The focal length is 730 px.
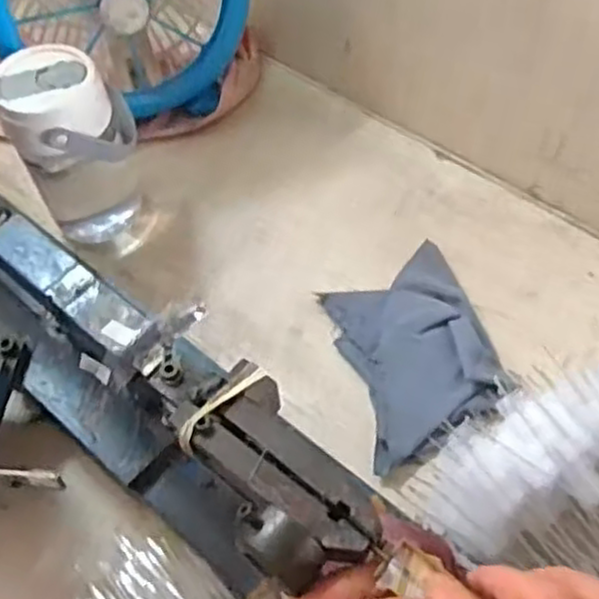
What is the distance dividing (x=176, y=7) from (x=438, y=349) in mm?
439

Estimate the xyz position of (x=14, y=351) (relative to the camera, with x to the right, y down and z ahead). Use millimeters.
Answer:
(-203, 37, 524)

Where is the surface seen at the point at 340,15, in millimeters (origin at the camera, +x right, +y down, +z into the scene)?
(39, -268, 685)

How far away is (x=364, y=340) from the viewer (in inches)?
22.77

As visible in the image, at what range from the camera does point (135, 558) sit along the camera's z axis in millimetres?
503

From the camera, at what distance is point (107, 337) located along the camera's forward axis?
0.404m

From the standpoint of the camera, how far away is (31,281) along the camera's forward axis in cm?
43.0

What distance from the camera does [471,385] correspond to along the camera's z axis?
536 mm

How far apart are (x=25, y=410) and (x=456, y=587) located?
0.373 metres

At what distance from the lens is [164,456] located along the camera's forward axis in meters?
0.490

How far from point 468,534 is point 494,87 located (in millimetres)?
367

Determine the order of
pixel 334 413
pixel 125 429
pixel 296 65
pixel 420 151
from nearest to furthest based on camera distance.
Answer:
1. pixel 125 429
2. pixel 334 413
3. pixel 420 151
4. pixel 296 65

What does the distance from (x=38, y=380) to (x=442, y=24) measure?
0.427 meters

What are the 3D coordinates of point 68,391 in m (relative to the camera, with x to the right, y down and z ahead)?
(-0.161, 0.064, 0.515)

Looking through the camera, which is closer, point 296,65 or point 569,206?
point 569,206

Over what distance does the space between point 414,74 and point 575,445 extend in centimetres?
36.8

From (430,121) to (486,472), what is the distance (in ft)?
1.190

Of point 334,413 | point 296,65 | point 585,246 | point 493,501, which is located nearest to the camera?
point 493,501

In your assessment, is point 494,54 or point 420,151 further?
point 420,151

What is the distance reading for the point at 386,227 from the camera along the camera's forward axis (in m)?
0.645

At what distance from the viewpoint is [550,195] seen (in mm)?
644

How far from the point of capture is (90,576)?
19.68 inches

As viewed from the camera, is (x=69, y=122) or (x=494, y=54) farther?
(x=494, y=54)
